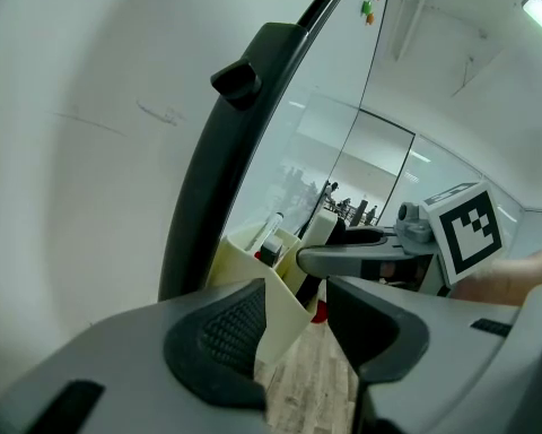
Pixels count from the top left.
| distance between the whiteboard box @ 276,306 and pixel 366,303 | 9.3 cm |
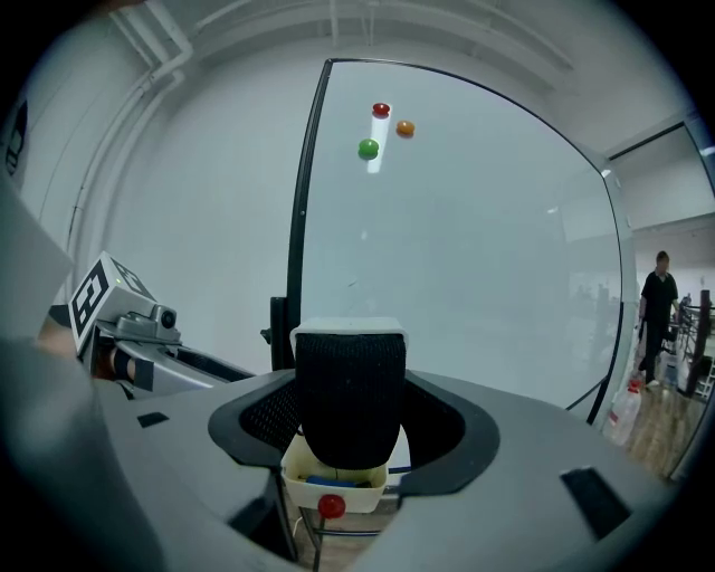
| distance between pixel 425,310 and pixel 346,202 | 17.8 cm |
